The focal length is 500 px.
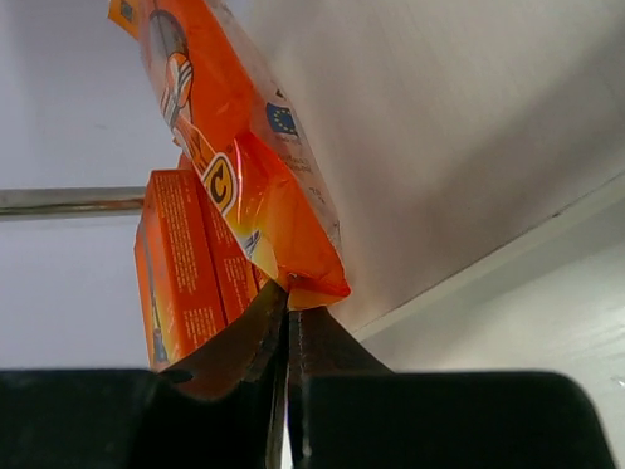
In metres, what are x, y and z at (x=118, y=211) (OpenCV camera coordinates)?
(-0.156, -0.018, 0.399)

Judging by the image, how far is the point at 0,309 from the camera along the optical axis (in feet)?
1.89

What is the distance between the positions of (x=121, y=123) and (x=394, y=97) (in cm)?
39.9

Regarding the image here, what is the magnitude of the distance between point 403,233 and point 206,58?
83 mm

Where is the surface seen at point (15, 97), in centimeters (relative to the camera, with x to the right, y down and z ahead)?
(-25.9, -11.9, 42.4)

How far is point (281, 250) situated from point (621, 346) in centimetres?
12.5

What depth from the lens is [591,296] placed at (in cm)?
17.7

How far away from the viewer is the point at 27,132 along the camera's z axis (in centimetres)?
46.5

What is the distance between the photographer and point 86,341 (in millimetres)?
598

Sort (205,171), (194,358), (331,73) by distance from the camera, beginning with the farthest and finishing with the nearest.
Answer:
(331,73), (205,171), (194,358)

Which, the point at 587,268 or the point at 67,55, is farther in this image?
the point at 67,55

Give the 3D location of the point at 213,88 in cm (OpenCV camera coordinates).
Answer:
(-2.9, -4.2, 14.1)

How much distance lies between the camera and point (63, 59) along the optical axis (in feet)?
1.32

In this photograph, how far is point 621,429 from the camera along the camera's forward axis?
17.0 centimetres

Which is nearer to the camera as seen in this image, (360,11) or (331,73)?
(360,11)

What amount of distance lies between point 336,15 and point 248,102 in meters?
0.08

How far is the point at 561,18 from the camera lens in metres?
0.11

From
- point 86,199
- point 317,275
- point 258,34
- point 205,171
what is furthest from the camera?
point 86,199

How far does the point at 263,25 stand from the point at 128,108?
10.31 inches

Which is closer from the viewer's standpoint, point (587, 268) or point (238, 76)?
point (238, 76)

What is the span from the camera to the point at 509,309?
0.688 ft

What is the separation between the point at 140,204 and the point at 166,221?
13.9cm

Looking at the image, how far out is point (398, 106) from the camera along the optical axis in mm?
165
